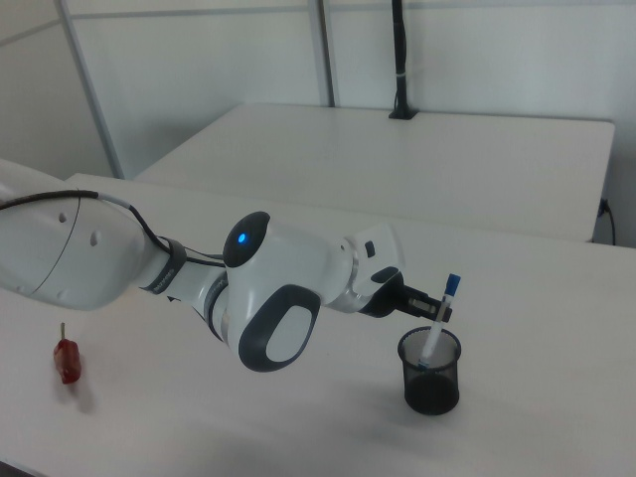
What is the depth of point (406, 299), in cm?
77.1
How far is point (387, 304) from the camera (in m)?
0.757
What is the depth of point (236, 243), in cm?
65.6
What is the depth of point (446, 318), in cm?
84.9
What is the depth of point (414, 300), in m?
0.779
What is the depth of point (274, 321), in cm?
65.0
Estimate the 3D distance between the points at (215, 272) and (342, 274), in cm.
16.0
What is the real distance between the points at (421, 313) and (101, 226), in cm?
45.2
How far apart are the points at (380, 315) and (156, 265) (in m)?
0.285
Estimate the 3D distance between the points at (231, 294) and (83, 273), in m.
0.182
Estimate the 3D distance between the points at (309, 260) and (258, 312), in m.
0.079
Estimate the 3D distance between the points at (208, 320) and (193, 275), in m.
0.057
